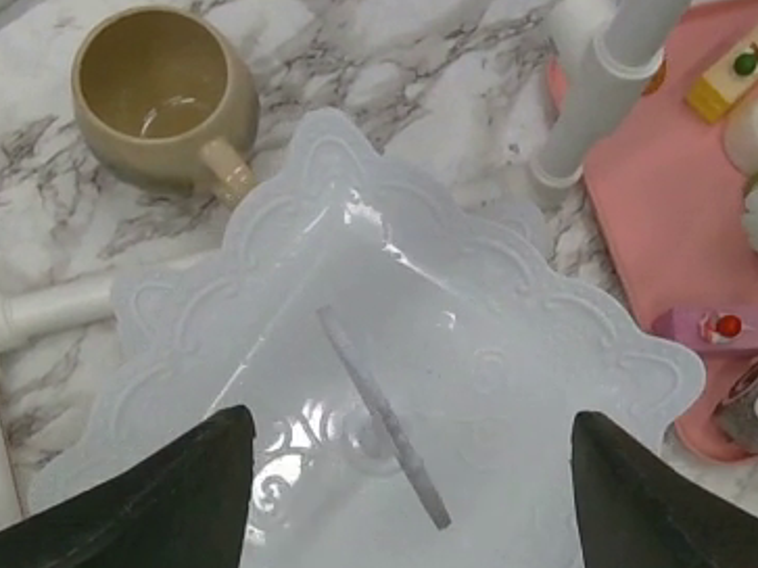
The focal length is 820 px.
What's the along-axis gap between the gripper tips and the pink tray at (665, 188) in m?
0.345 metres

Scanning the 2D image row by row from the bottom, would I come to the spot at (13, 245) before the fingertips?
no

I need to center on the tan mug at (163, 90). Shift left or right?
left

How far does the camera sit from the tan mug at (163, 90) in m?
0.494 metres

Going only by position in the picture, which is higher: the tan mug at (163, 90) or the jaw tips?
the tan mug at (163, 90)

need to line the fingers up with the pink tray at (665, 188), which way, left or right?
right

